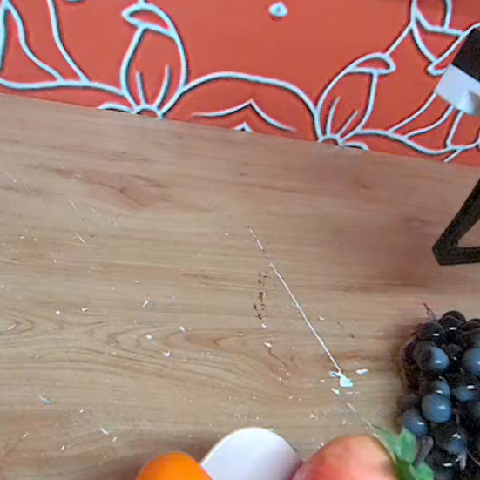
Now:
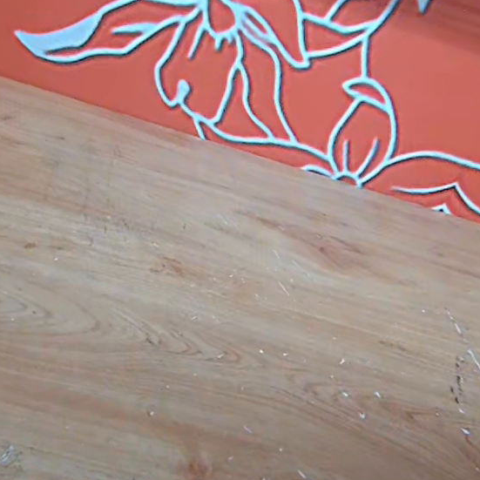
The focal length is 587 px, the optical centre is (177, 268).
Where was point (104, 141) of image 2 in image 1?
out of view
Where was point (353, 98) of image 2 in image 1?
[135, 26]
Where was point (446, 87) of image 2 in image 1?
[223, 4]
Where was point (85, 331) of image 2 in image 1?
out of view
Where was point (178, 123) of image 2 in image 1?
out of view
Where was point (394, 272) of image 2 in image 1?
[196, 200]
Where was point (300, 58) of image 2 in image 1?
out of view
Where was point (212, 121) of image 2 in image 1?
out of view
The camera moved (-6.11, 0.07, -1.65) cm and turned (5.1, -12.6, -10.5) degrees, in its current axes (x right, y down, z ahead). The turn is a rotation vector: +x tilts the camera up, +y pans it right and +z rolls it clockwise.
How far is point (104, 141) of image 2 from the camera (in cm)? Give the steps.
Same point in image 1: out of view, so can't triangulate
Depth ≈ 60.6 cm
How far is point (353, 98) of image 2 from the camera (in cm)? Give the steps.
Same point in image 1: (135, 26)
Lens distortion: small, but non-square pixels can throw off triangulation
Depth ≈ 63.2 cm
